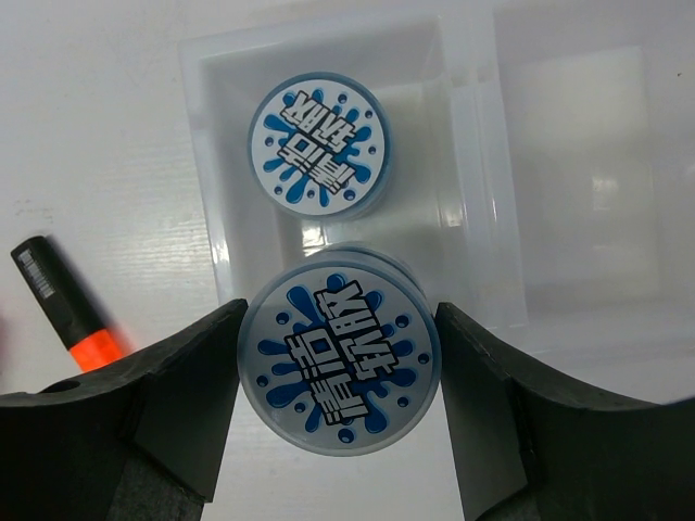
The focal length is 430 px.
(1) Could you tell me how far apart pixel column 232, row 227 and pixel column 339, row 445 really are? Tell me briefly.
Solution: approx 10.5 centimetres
(2) Compare the depth of pixel column 214, row 291 and pixel column 339, row 445. Which is farther? Tell me briefly.
Solution: Probably pixel column 214, row 291.
(3) Estimate depth: pixel column 637, row 208. Tell me briefly.
Solution: Maybe 24.1 centimetres.
